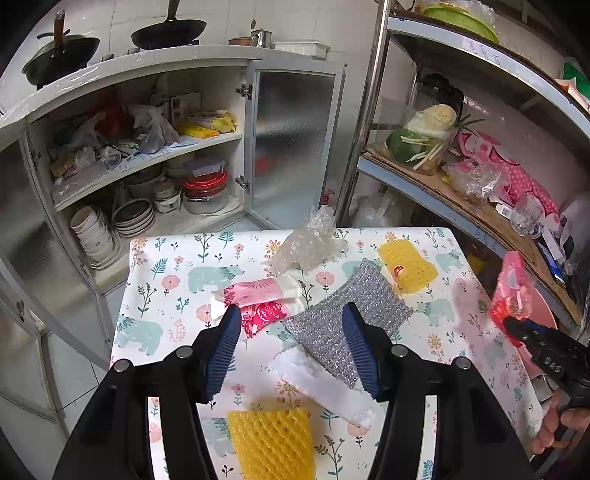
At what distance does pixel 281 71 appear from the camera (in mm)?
541

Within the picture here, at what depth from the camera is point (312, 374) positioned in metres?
0.166

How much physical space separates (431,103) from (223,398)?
86.1 cm

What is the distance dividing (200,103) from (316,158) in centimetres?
75.4

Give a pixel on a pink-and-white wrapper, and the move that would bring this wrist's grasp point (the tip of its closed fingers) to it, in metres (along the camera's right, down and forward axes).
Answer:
(261, 298), offset (-0.028, 0.006, 0.060)

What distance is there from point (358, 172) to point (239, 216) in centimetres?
64.4

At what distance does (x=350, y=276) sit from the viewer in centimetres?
27.0

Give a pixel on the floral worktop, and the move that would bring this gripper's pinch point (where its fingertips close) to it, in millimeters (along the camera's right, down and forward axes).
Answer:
(173, 273), offset (-140, -8, 108)

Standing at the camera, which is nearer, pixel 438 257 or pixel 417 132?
pixel 438 257

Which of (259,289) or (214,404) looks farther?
(259,289)

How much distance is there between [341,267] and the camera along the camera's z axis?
27.8cm

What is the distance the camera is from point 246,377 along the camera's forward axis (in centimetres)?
17.2

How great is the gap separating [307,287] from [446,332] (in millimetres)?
184

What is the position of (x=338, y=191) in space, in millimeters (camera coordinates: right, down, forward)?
(134, -178, 656)

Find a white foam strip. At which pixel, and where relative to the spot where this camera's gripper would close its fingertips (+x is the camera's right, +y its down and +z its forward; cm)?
(325, 388), offset (2.6, 7.7, 2.9)

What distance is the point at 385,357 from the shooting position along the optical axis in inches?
2.91

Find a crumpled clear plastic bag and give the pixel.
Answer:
(310,248)

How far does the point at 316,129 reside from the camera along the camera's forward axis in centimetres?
58.4

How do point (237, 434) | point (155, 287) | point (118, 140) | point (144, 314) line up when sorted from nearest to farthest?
point (237, 434)
point (144, 314)
point (155, 287)
point (118, 140)

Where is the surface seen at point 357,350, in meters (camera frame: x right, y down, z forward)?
(0.029, 0.045, 0.092)

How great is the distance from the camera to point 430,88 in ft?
1.529

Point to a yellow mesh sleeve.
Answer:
(407,263)
